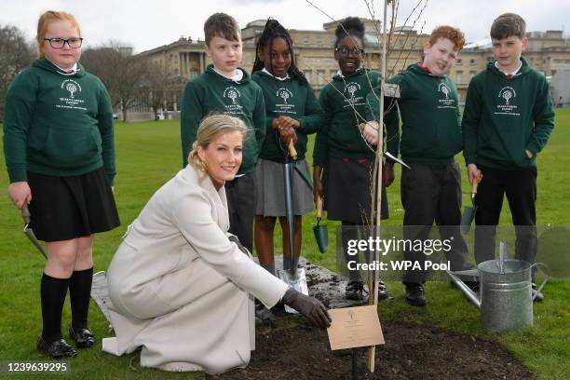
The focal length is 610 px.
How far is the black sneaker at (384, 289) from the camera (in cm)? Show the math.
Edge pixels: (381, 280), (383, 299)
Real size parallel to the image plane ≈ 15.1 cm
Size in pixels = √((383 − 381)² + (299 − 280)²) = 19 px
Distance = focal length × real size ÷ size in pixels = 610 × 15.1 ÷ 19 = 484.8 cm
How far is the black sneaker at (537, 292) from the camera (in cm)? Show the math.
Edge pixels: (533, 282), (536, 302)
Real size parallel to the image plane ≈ 15.5 cm
Size in pixels = √((536 − 533)² + (302 − 282)²) = 20 px
Distance = focal length × real size ÷ size in pixels = 610 × 15.5 ÷ 20 = 472.8 cm
